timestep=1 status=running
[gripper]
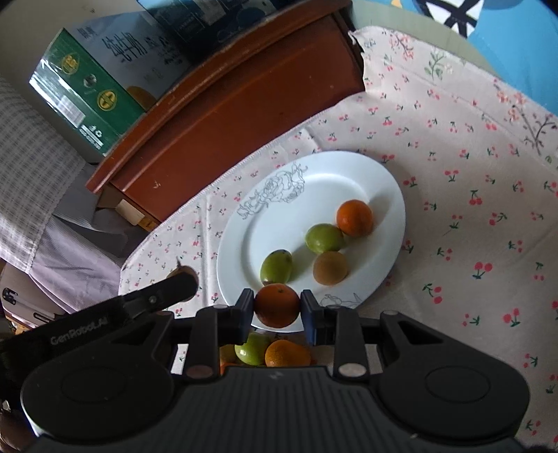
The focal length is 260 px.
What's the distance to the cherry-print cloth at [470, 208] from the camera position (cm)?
17.1 centimeters.
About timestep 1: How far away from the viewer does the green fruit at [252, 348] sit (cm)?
19.4 centimeters.
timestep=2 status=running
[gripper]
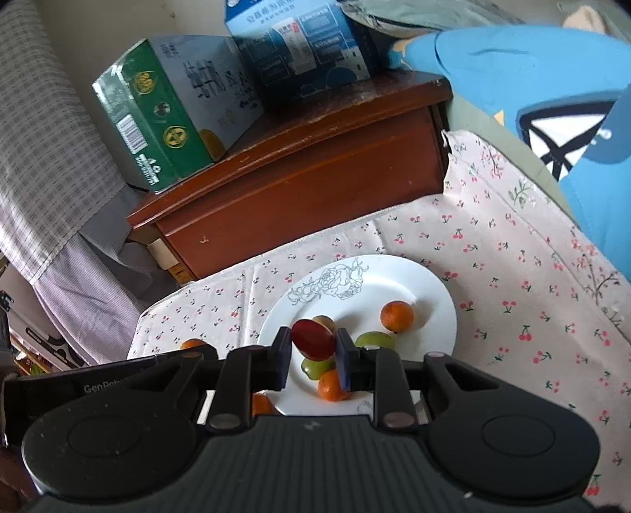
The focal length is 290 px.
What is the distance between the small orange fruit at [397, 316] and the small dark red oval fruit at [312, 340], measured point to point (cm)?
13.9 centimeters.
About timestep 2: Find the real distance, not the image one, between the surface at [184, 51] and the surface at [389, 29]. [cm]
30.0 centimeters.
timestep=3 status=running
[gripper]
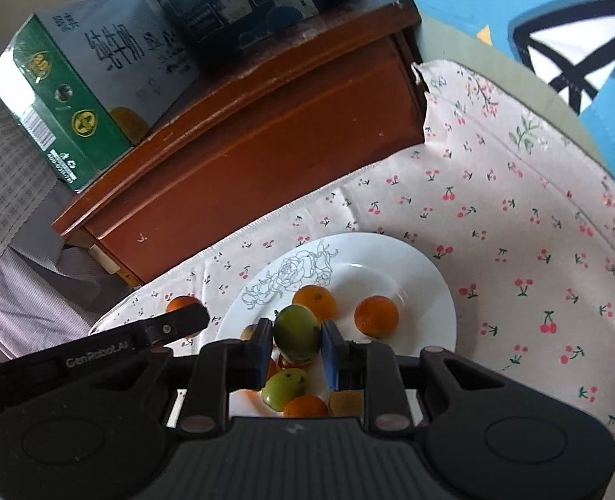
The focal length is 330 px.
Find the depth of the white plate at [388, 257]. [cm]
26.5 centimeters.
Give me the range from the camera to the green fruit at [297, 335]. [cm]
13.4 centimeters.
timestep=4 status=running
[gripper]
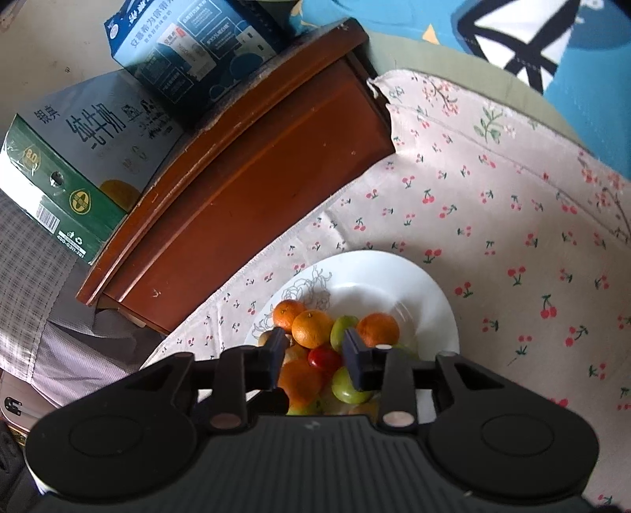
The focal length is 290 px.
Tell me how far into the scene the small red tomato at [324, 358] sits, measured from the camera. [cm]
21.7 centimeters.
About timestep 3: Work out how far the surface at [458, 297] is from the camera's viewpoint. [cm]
22.3 centimeters.
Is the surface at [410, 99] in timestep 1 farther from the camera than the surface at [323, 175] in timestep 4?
Nope.
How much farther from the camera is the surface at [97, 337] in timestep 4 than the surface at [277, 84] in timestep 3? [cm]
20.3 centimeters.
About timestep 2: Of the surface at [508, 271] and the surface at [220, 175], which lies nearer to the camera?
The surface at [508, 271].
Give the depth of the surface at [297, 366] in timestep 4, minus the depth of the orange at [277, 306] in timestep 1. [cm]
8.2 centimeters.
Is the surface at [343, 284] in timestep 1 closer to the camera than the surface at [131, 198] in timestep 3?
Yep.
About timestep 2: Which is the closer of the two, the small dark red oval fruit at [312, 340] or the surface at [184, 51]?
The small dark red oval fruit at [312, 340].
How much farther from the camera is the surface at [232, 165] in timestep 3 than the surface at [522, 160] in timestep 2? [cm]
13.7 centimeters.
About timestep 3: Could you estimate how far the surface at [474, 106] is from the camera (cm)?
23.1 centimeters.
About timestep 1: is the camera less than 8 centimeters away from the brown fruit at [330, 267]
Nope.
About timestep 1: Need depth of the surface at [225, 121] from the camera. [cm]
34.2 centimeters.
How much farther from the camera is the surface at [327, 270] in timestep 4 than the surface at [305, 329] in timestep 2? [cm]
13.9 centimeters.
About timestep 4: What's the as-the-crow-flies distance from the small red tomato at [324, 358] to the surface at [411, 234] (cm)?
13.4 centimeters.
